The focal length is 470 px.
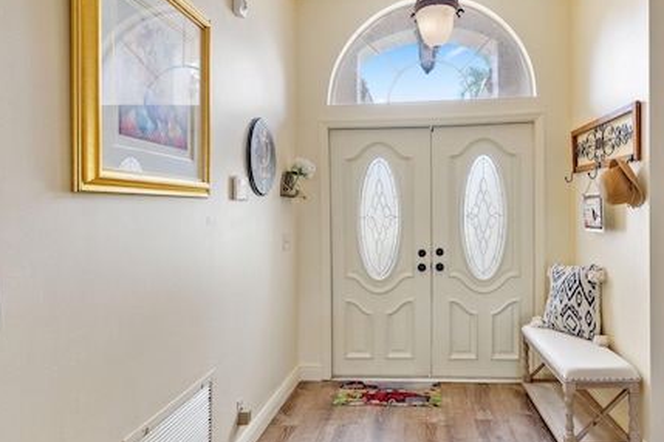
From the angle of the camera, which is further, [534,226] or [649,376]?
[534,226]

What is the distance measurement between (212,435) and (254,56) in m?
1.96

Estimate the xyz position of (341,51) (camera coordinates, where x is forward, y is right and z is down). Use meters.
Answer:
(3.51, 0.08, -1.27)

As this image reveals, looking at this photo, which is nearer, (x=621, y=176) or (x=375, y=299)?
(x=621, y=176)

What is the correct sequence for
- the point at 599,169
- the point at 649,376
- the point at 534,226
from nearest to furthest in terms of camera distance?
the point at 649,376 → the point at 599,169 → the point at 534,226

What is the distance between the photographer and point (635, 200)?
2163 mm

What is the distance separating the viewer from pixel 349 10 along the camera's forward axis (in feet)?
11.5

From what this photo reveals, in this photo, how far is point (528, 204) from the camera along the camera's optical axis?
3.28m

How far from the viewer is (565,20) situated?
3160 mm

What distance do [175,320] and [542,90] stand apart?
2.82m

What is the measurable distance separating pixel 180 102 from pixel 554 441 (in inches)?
99.4

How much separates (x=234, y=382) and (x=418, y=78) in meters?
2.44

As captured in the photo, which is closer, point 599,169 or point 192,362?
point 192,362

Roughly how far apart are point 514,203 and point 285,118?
176 cm

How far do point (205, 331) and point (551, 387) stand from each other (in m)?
2.35

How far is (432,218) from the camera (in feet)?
11.4

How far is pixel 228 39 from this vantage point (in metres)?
2.36

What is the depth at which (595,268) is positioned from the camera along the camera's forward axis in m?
2.71

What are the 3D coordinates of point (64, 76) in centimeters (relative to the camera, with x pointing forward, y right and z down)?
(130, -68, -38)

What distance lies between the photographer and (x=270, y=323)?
2980mm

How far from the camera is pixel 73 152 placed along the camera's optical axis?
1.32 metres

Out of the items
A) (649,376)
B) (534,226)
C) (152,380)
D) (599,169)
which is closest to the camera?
(152,380)

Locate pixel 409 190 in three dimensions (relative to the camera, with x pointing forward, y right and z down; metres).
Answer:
(3.49, 0.60, -0.23)
